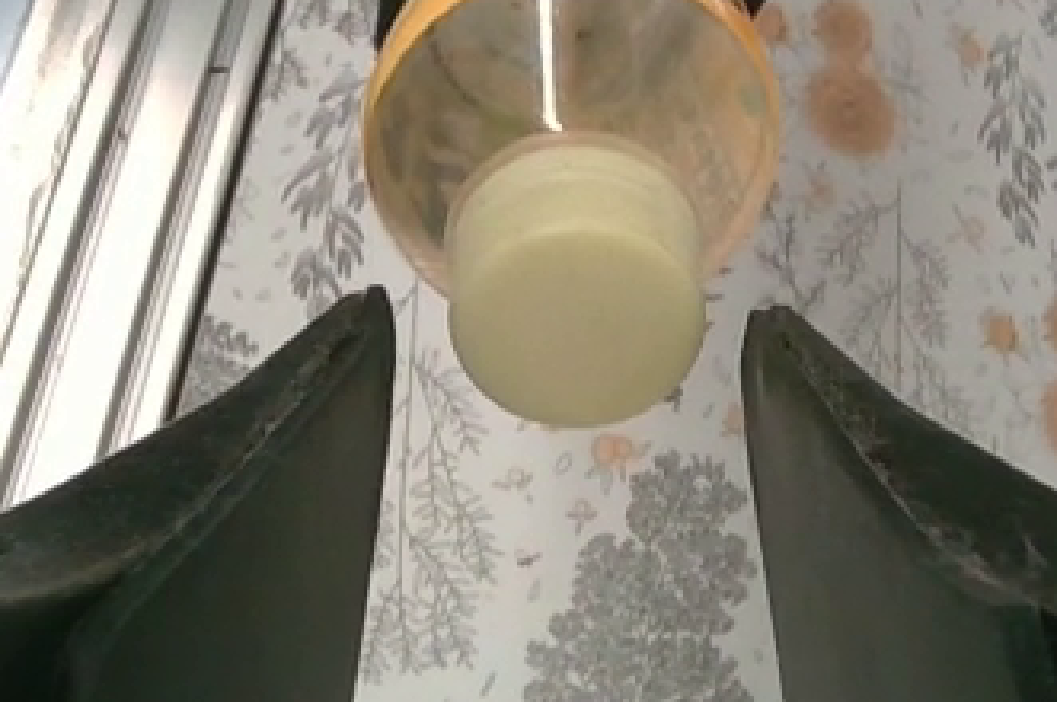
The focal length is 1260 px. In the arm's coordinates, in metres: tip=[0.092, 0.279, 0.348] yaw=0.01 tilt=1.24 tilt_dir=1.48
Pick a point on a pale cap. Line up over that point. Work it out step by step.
Pale cap: at (576, 298)
Going straight down, the gripper lands at: (566, 331)
Error right in the image ≈ -0.002 m
Error up in the image ≈ 0.001 m
Image right, in the arm's axes = (cos(yaw), sin(yaw)) = (cos(0.01), sin(0.01)) = (1.000, 0.010)
Image up, in the arm's axes = (-sin(yaw), cos(yaw)) = (-0.010, 1.000)
Move = error right * image right + error up * image up = -0.002 * (1.000, 0.010) + 0.001 * (-0.010, 1.000) = (-0.002, 0.001) m
Goal = tip + move = (0.092, 0.279) + (-0.002, 0.001) = (0.090, 0.280) m
Distance to move = sqrt((-0.002)^2 + 0.001^2) = 0.002 m
Already lined up (within 0.02 m)? 0.002 < 0.02, so yes
